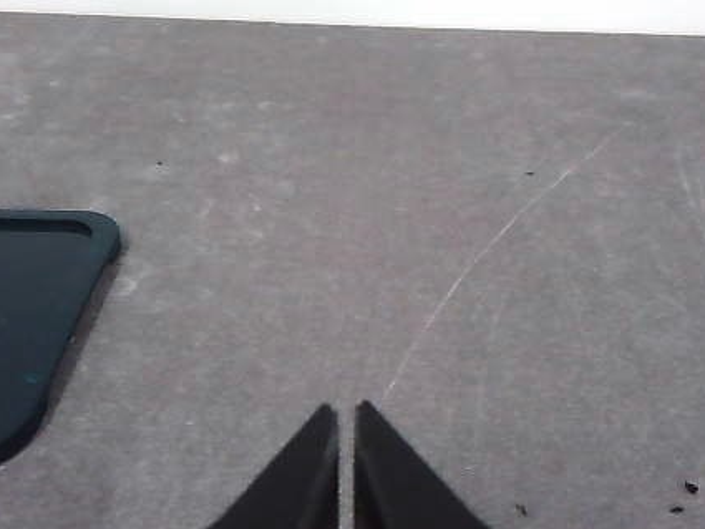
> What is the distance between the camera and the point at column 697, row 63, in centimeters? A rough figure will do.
approx. 64 centimeters
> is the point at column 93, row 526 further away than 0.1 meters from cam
yes
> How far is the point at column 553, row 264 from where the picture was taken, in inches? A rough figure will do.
approx. 15 inches
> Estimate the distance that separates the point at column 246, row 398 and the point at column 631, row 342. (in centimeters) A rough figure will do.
approx. 17 centimeters
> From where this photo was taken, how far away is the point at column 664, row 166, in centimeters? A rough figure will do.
approx. 48 centimeters
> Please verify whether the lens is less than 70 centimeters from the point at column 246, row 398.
yes
